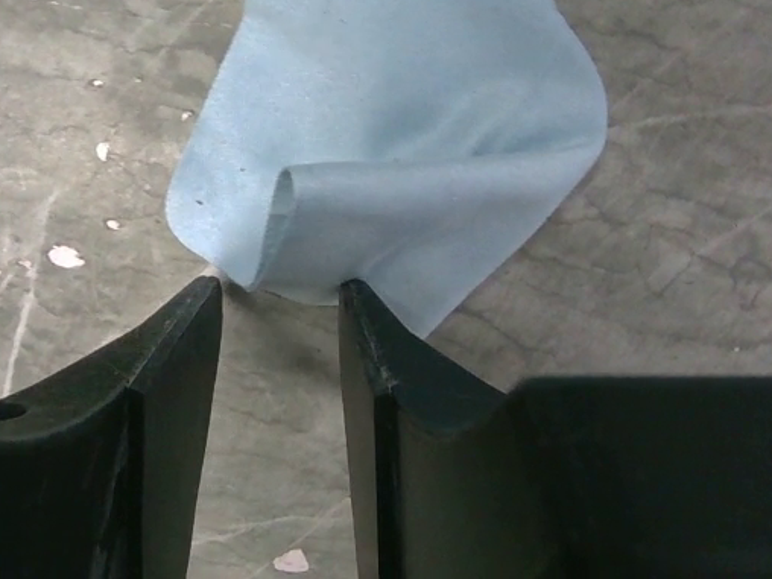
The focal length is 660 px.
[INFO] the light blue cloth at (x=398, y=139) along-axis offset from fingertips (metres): 0.020
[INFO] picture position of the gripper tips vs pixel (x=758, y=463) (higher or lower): higher
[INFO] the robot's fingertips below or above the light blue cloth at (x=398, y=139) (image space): below
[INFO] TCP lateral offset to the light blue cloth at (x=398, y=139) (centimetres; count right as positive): 2.5
